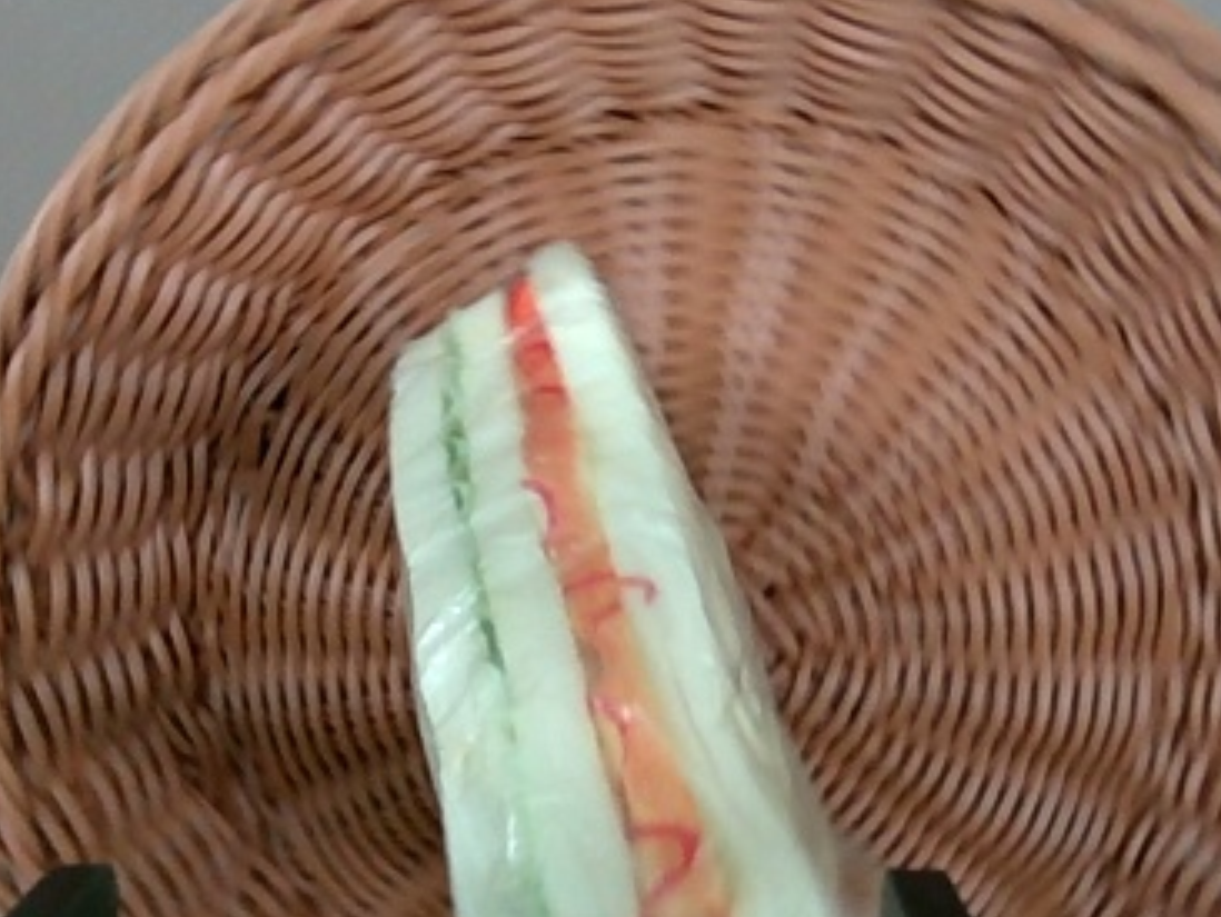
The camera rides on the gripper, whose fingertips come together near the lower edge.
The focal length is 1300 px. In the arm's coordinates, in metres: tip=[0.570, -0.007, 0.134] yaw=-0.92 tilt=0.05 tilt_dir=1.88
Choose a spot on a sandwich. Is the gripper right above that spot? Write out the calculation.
Sandwich: at (598, 721)
Going straight down, the gripper lands at: (532, 796)
Offset right in the image ≈ 0.009 m
Offset up in the image ≈ 0.009 m
Image right, in the arm's axes = (cos(yaw), sin(yaw)) = (cos(-0.92), sin(-0.92)) = (0.606, -0.796)
Image up, in the arm's axes = (-sin(yaw), cos(yaw)) = (0.796, 0.606)
Move = offset right × image right + offset up × image up = 0.009 × (0.606, -0.796) + 0.009 × (0.796, 0.606) = (0.013, -0.002) m
Goal = tip + move = (0.570, -0.007) + (0.013, -0.002) = (0.583, -0.009) m
Length of the move = √(0.013² + (-0.002)²) = 0.013 m
Lined up (within 0.02 m)? 0.013 < 0.02, so yes
